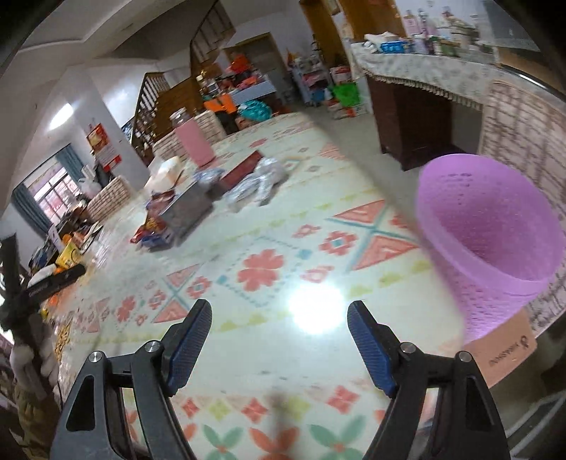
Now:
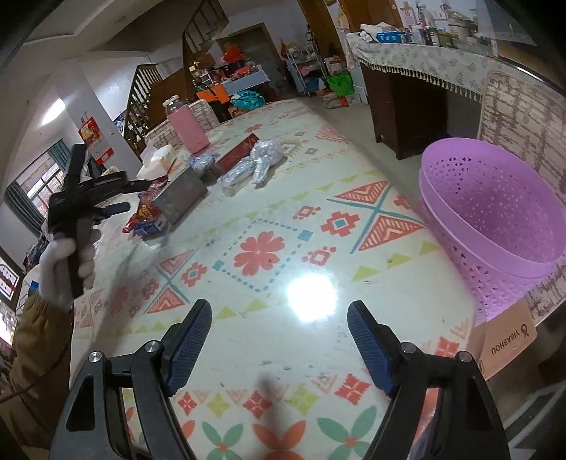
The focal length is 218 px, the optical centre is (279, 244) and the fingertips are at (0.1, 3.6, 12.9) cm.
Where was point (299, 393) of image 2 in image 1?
[294, 401]
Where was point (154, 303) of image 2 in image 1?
[160, 314]
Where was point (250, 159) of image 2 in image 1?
[254, 176]
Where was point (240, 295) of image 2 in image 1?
[242, 309]
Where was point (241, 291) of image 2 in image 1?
[243, 305]
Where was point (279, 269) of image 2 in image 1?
[279, 286]
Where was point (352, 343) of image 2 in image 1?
[343, 357]
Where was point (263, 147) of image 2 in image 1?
[267, 165]
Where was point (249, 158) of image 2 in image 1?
[253, 175]
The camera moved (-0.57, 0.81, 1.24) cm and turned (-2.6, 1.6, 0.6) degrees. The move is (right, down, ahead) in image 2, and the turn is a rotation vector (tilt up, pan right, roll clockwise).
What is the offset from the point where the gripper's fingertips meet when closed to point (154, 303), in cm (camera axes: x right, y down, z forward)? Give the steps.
Match in image 1: (160, 314)
Lens distortion: too large to triangulate
Estimated depth ≈ 23.1 cm
Right of the camera ≈ -15.6 cm
Down from the camera ≈ 7.4 cm
From the fingertips = (right, down, depth) - fingertips = (-15.6, 7.4, 23.1) - (0.1, 3.6, 12.9) = (-15.7, 3.8, 10.2) cm
Would the fingertips close on that exact spot? no
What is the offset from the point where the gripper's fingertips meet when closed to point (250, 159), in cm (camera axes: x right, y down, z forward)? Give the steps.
Match in image 1: (254, 176)
Lens distortion: small
Corrected for the turn = (254, 176) rotated by (2.6, -1.6, -0.6) degrees = (247, 165)
Shift in y = 165 - 159 = 6 px, too small to triangulate
Estimated depth ≈ 32.4 cm
Right of the camera ≈ -4.5 cm
Down from the camera ≈ -13.4 cm
From the fingertips = (right, down, depth) - fingertips = (-4.5, -13.4, 32.4) - (0.1, 3.6, 12.9) = (-4.6, -17.0, 19.5) cm
Would the fingertips close on that exact spot? no
